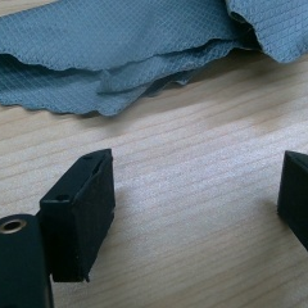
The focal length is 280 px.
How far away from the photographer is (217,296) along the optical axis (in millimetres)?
91

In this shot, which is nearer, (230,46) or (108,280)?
(108,280)

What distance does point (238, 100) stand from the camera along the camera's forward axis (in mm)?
131

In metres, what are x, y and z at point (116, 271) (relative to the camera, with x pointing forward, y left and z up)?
(0.096, 0.013, -0.040)

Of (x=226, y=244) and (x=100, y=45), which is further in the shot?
(x=100, y=45)

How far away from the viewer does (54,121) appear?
0.428ft

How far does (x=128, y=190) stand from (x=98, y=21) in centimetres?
9.7

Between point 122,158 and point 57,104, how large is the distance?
0.144 feet

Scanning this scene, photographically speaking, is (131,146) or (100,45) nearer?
(131,146)

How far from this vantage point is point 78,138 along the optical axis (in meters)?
0.125

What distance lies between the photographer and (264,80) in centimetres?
13.8

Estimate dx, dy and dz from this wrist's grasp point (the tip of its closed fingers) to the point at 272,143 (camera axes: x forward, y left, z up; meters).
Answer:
(0.006, -0.035, 0.012)

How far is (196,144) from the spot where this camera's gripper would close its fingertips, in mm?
14

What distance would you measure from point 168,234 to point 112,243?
0.021 m

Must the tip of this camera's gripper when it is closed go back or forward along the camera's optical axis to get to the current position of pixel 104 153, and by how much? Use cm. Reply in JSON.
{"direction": "back", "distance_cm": 2.3}

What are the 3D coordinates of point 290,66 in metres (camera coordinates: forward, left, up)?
(0.142, -0.072, 0.046)

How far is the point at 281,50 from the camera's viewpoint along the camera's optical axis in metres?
0.112

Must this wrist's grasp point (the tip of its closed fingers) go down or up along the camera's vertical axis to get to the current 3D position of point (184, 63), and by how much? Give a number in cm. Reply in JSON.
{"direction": "up", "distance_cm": 4.8}

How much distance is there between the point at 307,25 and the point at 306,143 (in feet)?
0.162

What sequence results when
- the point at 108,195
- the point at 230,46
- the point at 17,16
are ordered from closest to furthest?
the point at 108,195 < the point at 230,46 < the point at 17,16

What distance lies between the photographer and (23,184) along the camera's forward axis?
0.115 m

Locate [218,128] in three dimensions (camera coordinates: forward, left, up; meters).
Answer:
(0.124, -0.029, 0.011)

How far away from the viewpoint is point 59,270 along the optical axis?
6.9 centimetres

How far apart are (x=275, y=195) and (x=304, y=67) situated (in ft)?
0.253

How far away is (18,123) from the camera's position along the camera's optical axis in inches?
5.15

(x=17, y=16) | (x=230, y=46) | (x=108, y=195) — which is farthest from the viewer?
(x=17, y=16)
